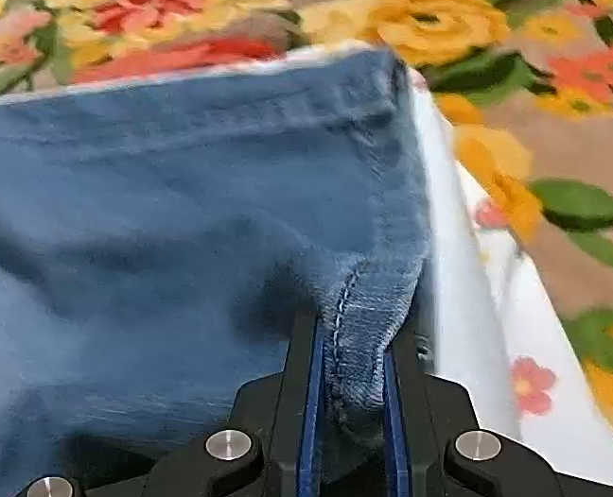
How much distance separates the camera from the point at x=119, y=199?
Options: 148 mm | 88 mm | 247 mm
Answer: 247 mm
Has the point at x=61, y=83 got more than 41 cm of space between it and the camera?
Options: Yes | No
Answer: Yes
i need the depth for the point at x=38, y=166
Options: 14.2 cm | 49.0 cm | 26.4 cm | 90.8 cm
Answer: 26.4 cm
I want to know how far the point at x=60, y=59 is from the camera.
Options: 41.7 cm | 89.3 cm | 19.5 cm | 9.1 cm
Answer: 89.3 cm
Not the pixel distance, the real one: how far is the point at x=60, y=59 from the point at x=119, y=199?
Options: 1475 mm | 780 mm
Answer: 780 mm
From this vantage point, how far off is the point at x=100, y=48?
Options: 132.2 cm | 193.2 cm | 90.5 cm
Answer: 90.5 cm
